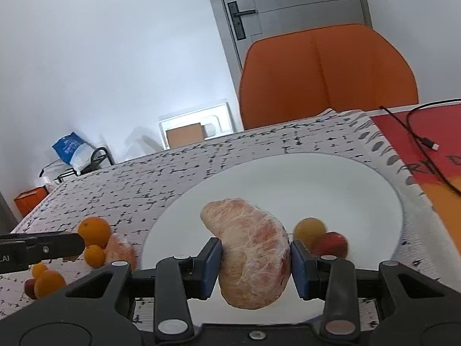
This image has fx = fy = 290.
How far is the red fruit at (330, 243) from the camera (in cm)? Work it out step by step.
Actual span ≈ 2.4 cm
Endpoints: (314, 243), (348, 245)
Span in pixels = √((348 - 314)² + (245 - 243)²) = 34 px
Distance = focal length × actual span / span in pixels = 290 × 2.4 / 34 = 20.5 cm
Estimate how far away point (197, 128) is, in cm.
172.7
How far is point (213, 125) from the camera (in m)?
1.741
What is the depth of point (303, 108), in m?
0.727
